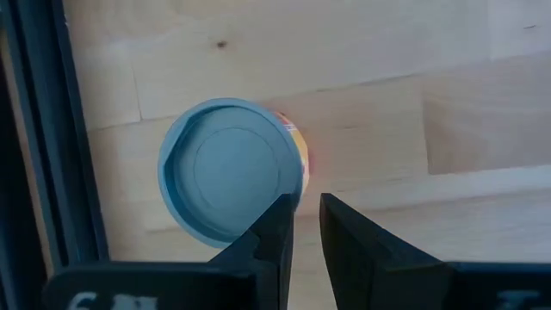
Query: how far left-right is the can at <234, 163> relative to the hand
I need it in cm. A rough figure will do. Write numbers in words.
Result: Three centimetres left.
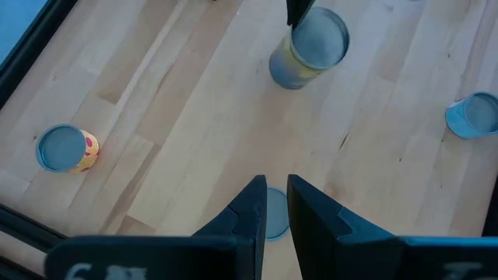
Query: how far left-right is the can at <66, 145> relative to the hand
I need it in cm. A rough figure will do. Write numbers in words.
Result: Twenty-six centimetres left.
